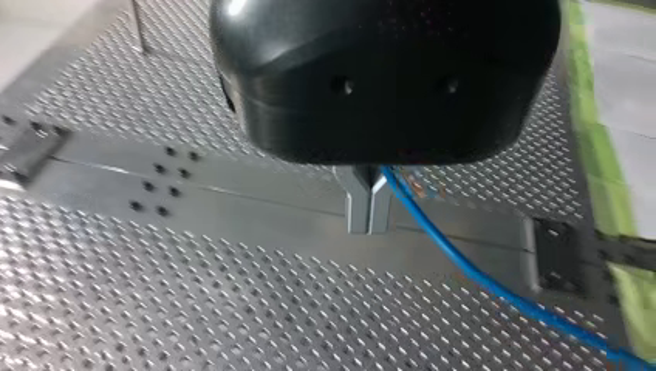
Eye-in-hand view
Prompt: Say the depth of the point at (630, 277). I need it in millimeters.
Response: ~522 millimeters

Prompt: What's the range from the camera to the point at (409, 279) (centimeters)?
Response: ~49.9 centimeters

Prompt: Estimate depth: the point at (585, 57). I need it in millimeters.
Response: ~818 millimeters

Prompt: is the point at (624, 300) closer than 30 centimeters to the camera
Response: no

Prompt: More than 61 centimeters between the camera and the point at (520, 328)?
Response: no

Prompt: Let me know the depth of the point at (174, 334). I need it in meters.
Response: ~0.437 meters

